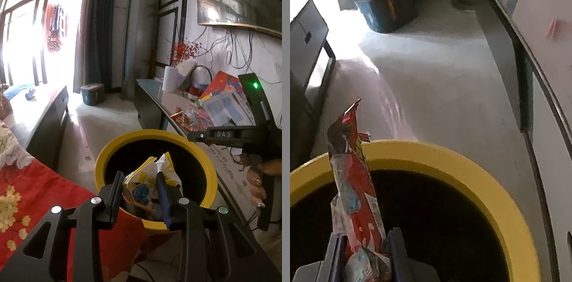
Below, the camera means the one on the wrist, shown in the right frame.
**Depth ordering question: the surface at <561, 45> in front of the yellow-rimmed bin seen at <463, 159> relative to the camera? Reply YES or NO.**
NO

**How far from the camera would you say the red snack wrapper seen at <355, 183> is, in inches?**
It's about 4.4 in away.

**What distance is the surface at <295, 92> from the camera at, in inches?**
Maybe 40.3 in.

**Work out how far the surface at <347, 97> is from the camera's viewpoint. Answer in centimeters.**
It's about 128.9 cm away.

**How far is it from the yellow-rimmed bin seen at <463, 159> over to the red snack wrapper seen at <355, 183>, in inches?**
Around 5.3 in, point to point.

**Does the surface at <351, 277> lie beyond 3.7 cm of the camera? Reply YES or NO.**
YES

